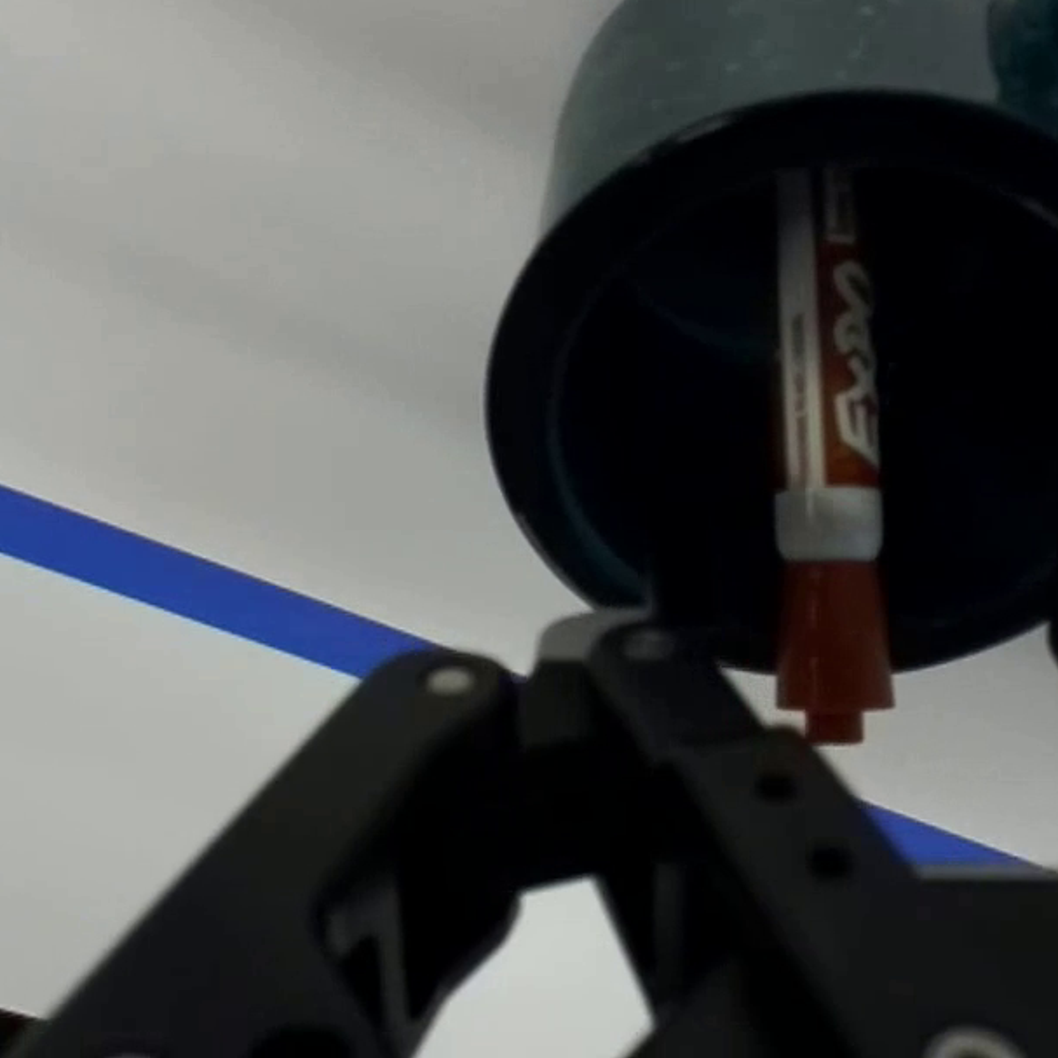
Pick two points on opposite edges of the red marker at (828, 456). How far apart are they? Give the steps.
Real size ≈ 1.5 cm
Endpoints: (782, 459), (880, 454)
Apparent size = √((880 - 782)² + (459 - 454)²) = 98 px
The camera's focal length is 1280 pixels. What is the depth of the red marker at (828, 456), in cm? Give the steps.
Depth = focal length × real size / apparent size = 1280 × 1.5 / 98 = 19.6 cm
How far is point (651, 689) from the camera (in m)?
0.12
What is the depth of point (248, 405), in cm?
29.5
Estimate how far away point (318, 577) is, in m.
0.33
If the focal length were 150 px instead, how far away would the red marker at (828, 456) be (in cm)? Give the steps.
Depth = focal length × real size / apparent size = 150 × 1.5 / 98 = 2.3 cm
